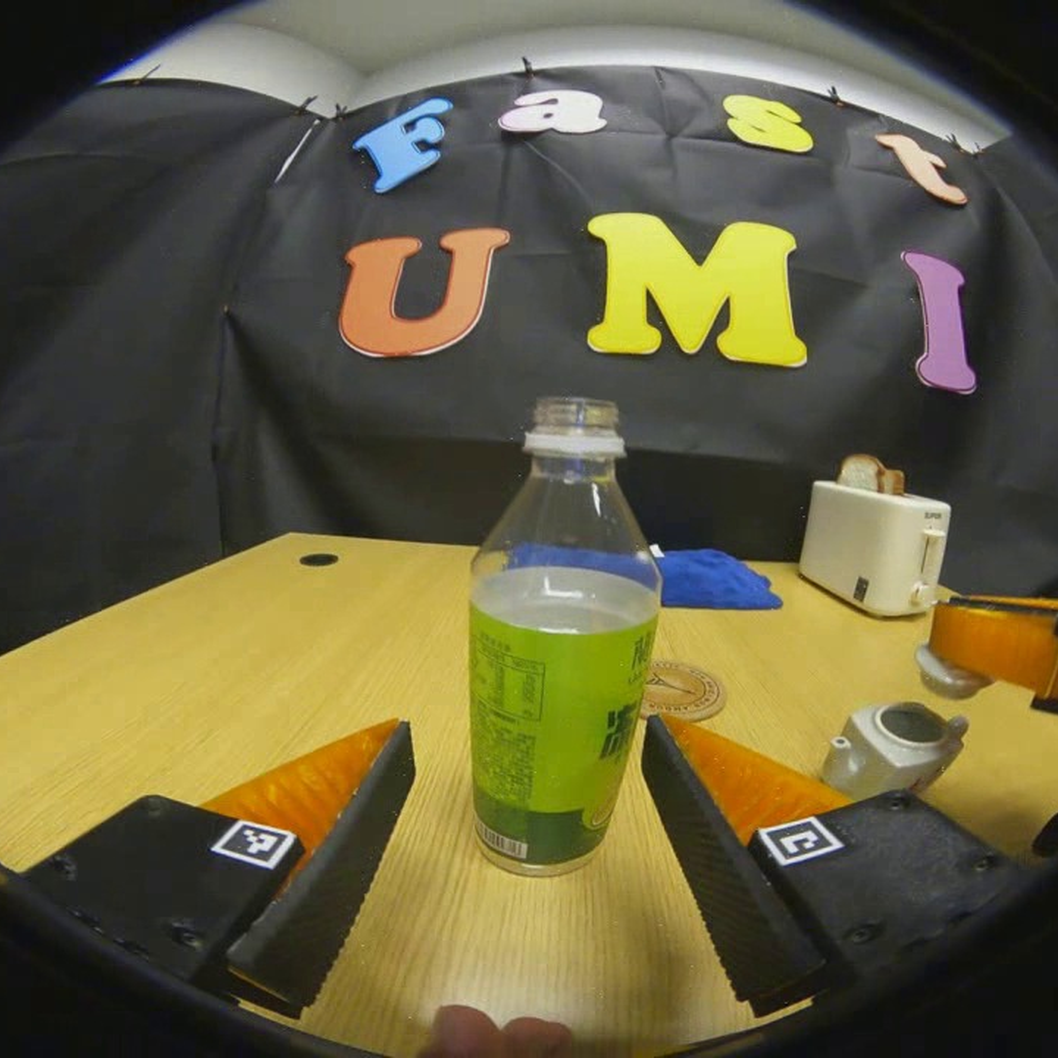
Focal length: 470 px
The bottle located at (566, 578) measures 5 cm across.
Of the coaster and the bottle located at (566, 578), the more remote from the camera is the coaster.
